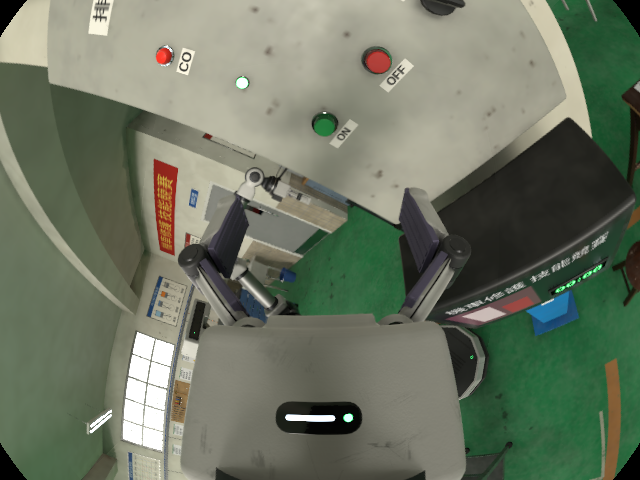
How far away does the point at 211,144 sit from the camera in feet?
8.90

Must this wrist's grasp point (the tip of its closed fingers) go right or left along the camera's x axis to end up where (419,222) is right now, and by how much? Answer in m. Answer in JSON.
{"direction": "right", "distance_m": 0.048}

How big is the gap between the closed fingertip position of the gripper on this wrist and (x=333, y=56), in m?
0.15

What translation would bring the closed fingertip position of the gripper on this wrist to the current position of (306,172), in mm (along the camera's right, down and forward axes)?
(-19, -67, 154)

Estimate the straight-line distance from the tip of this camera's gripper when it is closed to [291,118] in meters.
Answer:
0.15

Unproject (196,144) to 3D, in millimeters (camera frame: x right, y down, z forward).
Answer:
(-1657, -1281, 2572)

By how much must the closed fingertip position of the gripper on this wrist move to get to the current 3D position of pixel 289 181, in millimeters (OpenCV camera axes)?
(-438, -817, 3047)

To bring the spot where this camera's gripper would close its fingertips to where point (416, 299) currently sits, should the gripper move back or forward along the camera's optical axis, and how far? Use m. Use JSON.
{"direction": "back", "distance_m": 0.060}

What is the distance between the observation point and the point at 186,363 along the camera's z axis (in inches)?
169.78

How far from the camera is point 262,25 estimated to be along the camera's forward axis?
137 mm

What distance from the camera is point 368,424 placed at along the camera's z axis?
38mm

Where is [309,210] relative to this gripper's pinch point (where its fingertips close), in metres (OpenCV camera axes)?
(-0.157, -0.416, 3.227)

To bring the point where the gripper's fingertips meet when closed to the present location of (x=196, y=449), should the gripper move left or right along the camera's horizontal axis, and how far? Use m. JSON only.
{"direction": "left", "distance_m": 0.031}

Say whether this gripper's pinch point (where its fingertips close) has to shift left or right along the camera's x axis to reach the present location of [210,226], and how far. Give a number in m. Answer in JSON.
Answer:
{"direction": "left", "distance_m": 0.058}

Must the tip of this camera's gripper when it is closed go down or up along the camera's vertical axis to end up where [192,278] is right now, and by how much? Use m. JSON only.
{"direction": "down", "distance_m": 0.039}

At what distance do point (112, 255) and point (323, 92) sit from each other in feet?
15.50

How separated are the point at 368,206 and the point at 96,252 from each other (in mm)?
3187

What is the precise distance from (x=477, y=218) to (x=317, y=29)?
0.29 meters

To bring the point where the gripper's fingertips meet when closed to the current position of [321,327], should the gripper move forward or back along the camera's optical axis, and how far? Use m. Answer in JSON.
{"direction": "back", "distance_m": 0.075}

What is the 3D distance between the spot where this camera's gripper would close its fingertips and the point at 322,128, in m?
0.13
